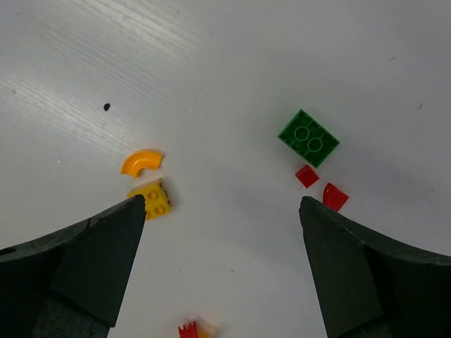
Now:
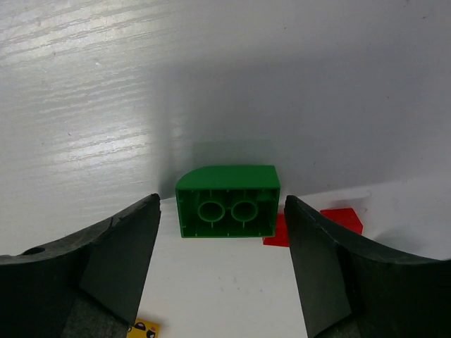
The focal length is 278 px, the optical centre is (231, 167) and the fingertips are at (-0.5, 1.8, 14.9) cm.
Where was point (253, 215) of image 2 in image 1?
[319, 148]
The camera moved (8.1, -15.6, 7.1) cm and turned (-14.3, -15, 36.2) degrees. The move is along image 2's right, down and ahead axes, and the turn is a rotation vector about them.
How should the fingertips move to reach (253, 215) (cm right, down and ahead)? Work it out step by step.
Same point in image 1: (319, 148)
Lens distortion: small
Corrected for the turn = (319, 148) rotated by (14.3, 15, -36.2) degrees = (355, -12)
Disparity in y = -12 − 215 = -227 px
Pixels from centre = -12 − 167 = -179 px
Depth = (focal length × move down − pixels from centre × move ahead) / disparity = (278 × (-15.6) − (-179) × 7.1) / (-227) = (-4336.8 − (-1270.9)) / (-227) = -3065.9 / (-227) = 13.5 cm
Right of the camera = (x − centre x) × depth / focal length = (253 − 231) × 13.5 / 278 = 1.1 cm
Down from the camera = (y − centre y) × depth / focal length = (215 − 167) × 13.5 / 278 = 2.3 cm
Offset = (right, down, depth) − fingertips = (1.1, 2.3, 13.5) − (-0.5, 1.8, 14.9) = (1.6, 0.5, -1.4) cm
Would closing now pinch that exact spot? yes
